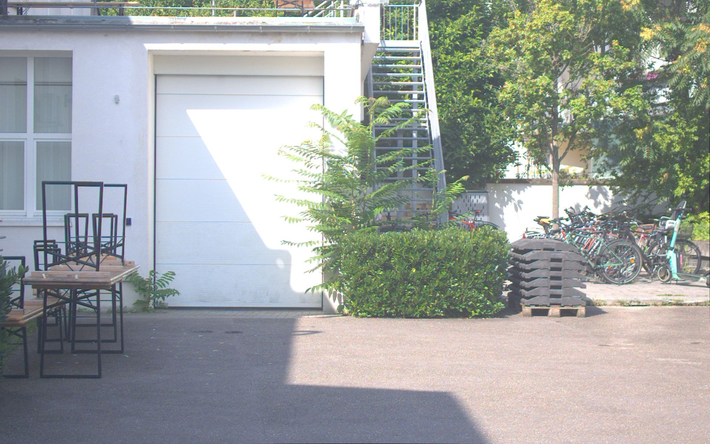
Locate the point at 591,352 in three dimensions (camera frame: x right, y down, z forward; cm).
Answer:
(242, 136, 1283)

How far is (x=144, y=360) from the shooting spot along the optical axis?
37.1 ft

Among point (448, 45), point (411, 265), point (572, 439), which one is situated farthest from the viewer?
point (448, 45)

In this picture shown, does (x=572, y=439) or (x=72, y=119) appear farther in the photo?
(x=72, y=119)

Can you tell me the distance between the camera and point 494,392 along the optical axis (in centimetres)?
987

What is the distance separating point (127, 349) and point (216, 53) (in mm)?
6703

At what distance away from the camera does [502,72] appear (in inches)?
1135

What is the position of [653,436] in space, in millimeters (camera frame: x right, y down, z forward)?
(1930, 1392, 8139)

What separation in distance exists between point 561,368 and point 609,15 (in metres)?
14.4

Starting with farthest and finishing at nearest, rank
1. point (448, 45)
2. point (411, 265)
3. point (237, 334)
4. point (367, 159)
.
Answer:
point (448, 45) > point (367, 159) > point (411, 265) > point (237, 334)

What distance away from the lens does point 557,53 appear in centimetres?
2459

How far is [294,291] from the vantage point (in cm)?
1839

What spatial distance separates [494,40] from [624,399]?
20148 millimetres

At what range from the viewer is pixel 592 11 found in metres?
24.2

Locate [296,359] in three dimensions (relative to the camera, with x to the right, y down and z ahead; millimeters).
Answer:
(-524, 1303, 11750)

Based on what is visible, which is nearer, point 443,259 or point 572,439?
point 572,439

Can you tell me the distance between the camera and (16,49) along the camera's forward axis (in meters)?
17.6

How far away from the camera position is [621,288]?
19.9 m

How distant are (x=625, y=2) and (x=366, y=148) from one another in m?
9.52

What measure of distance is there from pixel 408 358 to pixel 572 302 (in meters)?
4.71

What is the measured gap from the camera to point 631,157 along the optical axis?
84.9 feet

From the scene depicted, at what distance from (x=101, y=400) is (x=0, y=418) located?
91cm

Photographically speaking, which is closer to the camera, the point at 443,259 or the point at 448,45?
the point at 443,259
